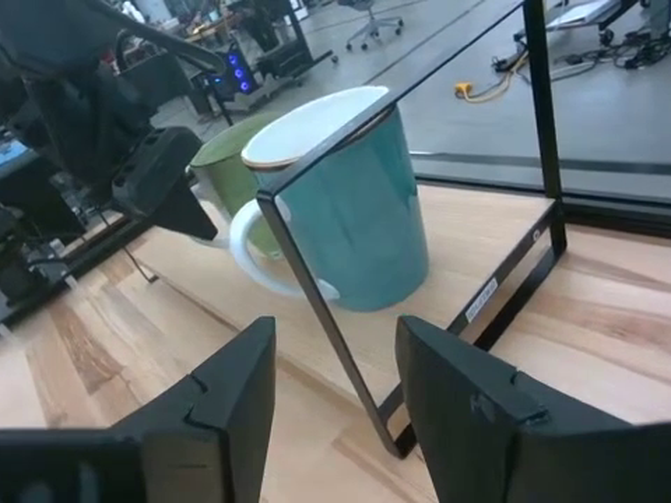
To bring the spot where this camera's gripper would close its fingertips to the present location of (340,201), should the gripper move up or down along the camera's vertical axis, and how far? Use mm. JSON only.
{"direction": "up", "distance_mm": 47}

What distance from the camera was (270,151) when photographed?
0.26 meters

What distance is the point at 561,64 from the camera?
2.77 meters

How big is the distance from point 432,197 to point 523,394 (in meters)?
0.33

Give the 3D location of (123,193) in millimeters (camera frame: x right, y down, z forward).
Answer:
(-127, -35, 260)

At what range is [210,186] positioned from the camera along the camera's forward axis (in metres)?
0.34

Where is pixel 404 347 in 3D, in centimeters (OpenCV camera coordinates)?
(1.5, 2.1, 10.0)

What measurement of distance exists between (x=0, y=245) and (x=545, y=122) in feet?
2.12

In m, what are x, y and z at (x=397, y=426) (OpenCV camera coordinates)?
(0.035, 0.100, 0.261)

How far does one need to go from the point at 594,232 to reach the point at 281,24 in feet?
15.43

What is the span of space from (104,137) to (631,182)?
6.275ft

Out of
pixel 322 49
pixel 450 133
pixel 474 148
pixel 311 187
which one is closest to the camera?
pixel 311 187

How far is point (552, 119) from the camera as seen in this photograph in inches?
11.96

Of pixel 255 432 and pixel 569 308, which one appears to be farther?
pixel 569 308

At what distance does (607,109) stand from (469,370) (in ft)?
8.35

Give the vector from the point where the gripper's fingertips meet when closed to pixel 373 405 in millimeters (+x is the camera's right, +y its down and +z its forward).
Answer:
(19, 61, 127)

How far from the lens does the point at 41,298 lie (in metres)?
0.60

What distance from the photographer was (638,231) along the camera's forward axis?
338 millimetres

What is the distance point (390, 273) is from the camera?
0.950 ft

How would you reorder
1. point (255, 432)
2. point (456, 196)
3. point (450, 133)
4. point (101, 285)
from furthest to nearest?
point (450, 133), point (101, 285), point (456, 196), point (255, 432)

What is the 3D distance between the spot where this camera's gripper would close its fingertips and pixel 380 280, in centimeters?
18.2

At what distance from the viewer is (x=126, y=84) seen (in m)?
0.30

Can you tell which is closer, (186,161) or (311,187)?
(311,187)

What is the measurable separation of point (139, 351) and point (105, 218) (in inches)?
15.88

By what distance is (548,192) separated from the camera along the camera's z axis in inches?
13.26

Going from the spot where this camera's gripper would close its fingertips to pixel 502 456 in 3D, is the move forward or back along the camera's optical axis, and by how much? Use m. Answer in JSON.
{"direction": "back", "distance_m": 0.046}

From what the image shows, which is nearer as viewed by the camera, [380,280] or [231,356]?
[231,356]
